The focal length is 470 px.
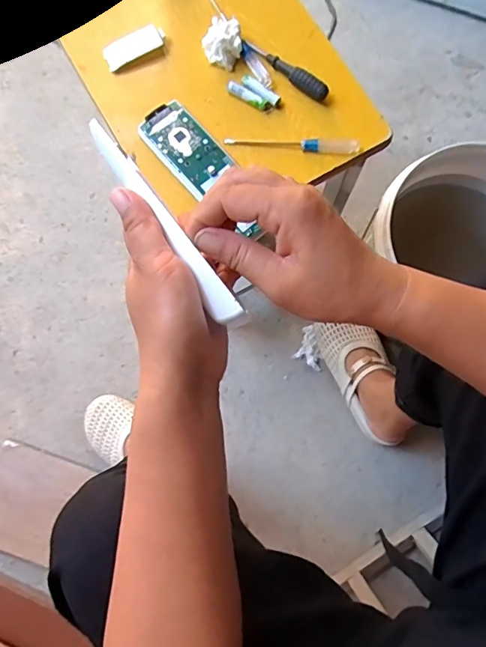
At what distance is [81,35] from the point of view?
466mm

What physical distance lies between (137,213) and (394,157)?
758 mm

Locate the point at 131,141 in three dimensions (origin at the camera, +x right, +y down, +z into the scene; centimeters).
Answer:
(-10.6, -17.3, 44.4)

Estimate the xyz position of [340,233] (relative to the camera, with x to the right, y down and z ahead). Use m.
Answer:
(0.055, -0.051, 0.266)

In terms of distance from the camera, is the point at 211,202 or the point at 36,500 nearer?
the point at 211,202

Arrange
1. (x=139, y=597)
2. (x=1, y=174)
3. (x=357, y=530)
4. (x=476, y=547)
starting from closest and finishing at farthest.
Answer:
(x=139, y=597), (x=476, y=547), (x=357, y=530), (x=1, y=174)

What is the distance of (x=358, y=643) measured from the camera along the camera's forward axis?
0.40 metres

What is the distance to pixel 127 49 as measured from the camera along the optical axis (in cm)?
45.4

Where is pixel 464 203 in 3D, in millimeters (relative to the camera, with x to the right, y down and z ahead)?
(360, -196, 759)

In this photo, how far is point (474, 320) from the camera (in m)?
0.27

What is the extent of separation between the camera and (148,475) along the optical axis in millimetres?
267

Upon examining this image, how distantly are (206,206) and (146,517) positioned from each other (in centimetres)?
18.2

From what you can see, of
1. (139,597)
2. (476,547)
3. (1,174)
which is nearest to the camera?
(139,597)

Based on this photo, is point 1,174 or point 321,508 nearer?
point 321,508

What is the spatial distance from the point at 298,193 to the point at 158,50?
0.31 metres

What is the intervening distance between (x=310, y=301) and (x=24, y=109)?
0.92m

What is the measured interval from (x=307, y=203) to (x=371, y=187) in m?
0.71

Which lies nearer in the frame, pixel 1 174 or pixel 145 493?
pixel 145 493

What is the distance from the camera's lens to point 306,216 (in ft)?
0.85

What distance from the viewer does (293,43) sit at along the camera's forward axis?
1.508 ft

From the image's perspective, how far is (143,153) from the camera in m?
0.44

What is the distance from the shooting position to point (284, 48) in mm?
461

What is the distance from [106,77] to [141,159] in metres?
0.10
